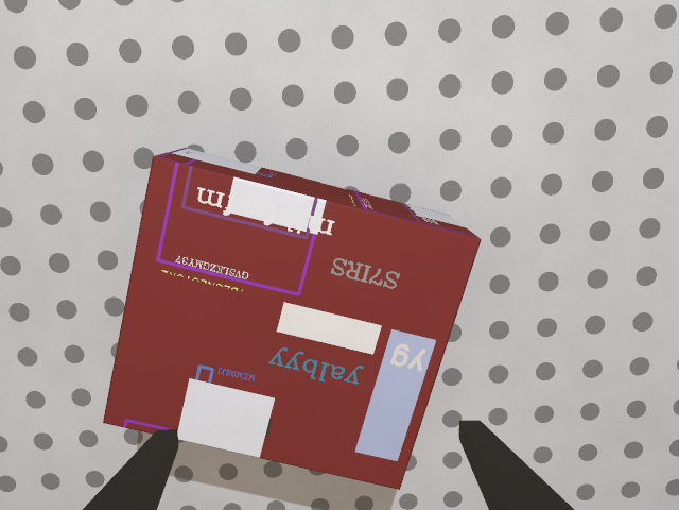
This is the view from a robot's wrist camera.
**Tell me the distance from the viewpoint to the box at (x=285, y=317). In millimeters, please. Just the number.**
204

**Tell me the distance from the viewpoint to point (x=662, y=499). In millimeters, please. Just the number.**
285

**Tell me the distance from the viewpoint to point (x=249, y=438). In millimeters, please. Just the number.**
214

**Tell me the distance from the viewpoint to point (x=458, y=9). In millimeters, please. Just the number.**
230

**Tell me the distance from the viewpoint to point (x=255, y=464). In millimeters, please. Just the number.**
272

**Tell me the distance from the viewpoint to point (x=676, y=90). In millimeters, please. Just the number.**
241

